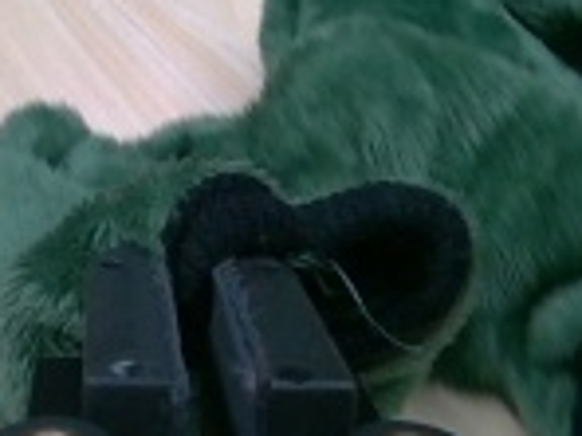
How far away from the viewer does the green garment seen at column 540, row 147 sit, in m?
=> Approx. 0.191m
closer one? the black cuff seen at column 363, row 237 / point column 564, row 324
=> The black cuff seen at column 363, row 237
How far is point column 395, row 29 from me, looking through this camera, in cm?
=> Approx. 21.3cm
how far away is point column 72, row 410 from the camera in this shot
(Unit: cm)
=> Approx. 8.2cm
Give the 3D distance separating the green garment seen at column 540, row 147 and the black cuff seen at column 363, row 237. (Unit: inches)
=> Approx. 2.9in
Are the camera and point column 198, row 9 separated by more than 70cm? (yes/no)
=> No
